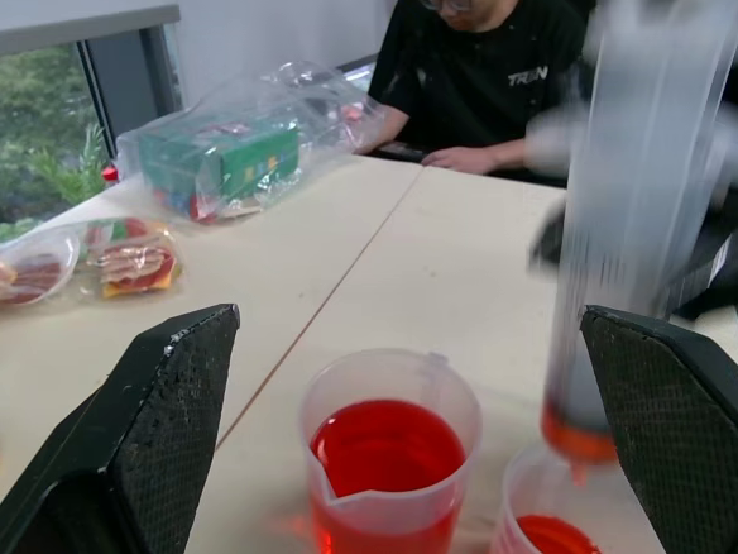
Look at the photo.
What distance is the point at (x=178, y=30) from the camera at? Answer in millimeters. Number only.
957

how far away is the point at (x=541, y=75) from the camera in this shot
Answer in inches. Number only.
41.8

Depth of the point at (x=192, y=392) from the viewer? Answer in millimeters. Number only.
78

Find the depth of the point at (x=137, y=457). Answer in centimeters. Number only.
6.0

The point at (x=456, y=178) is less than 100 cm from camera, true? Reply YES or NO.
YES.

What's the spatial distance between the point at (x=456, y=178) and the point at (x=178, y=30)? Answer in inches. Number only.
25.0

